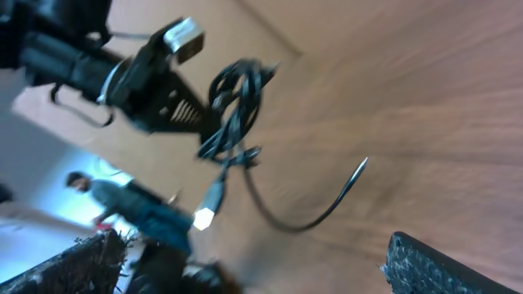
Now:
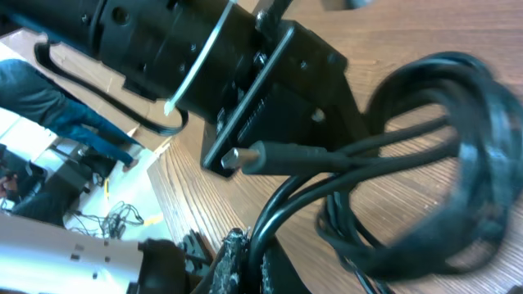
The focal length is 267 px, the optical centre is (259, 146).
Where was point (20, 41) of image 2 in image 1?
[89, 142]
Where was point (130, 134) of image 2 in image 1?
[170, 200]
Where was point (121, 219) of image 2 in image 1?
out of view
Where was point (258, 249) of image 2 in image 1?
on the gripper
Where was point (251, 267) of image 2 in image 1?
on the gripper
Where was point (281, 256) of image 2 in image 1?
on the gripper
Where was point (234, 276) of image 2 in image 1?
on the gripper
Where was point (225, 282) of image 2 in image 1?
on the gripper
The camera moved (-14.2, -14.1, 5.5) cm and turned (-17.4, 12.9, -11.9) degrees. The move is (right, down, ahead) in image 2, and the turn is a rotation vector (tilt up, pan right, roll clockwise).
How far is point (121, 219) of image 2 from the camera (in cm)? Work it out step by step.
Match in image 1: out of view, so can't triangulate
Estimated depth ≈ 260.3 cm
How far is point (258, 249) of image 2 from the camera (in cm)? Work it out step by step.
Match in image 1: it moves with the camera, so can't triangulate
Estimated depth ≈ 7.6 cm
